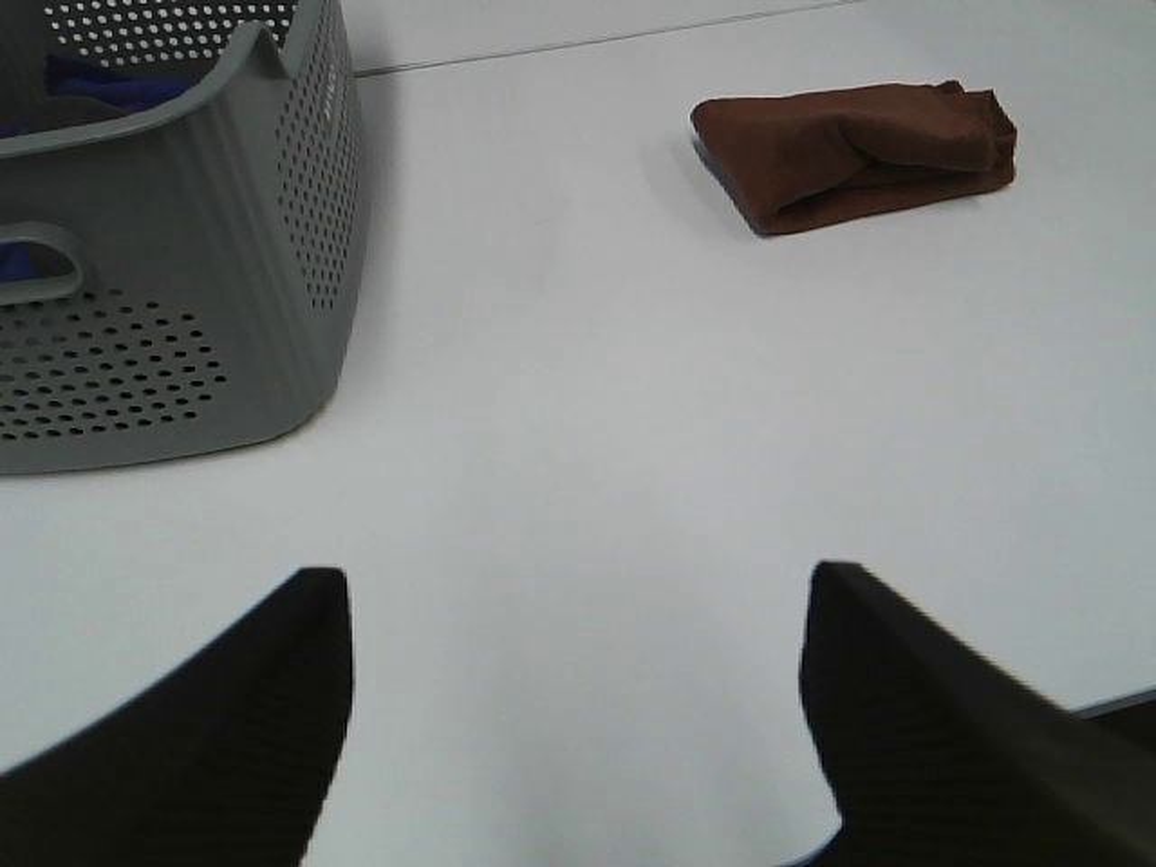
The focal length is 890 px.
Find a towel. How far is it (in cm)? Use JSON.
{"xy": [858, 152], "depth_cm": 53.8}
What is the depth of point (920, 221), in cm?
55.5
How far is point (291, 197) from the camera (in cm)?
40.6
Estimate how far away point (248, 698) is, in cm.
8.6
